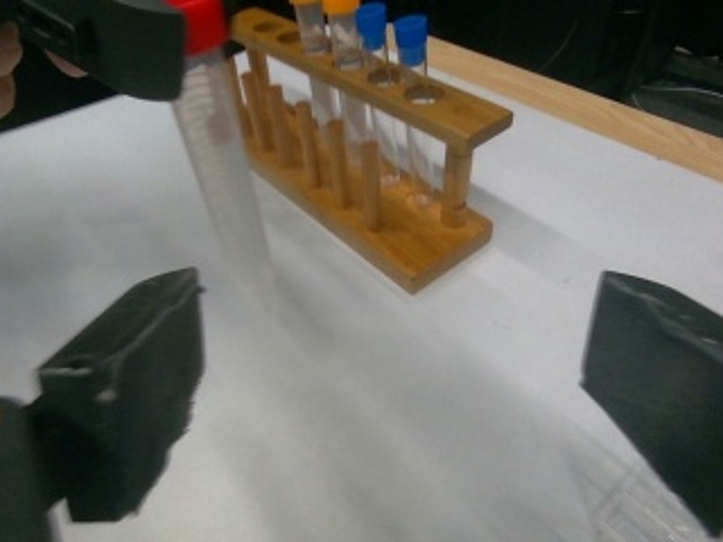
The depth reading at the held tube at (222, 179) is 15 centimeters.
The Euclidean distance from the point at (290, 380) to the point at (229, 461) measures 5 centimeters.
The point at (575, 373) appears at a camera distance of 24 centimeters.
